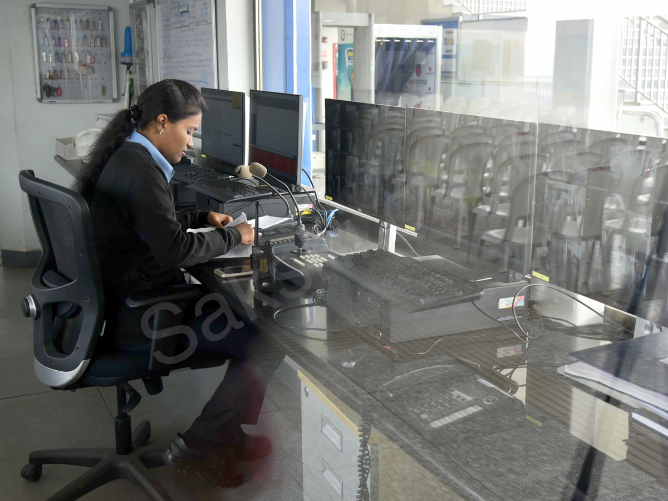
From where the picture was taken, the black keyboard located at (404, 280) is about 2.2 meters away.
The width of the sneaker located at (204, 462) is 0.1 meters.
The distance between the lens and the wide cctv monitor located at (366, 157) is 2.6 meters.
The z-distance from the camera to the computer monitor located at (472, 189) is 2.2 meters.
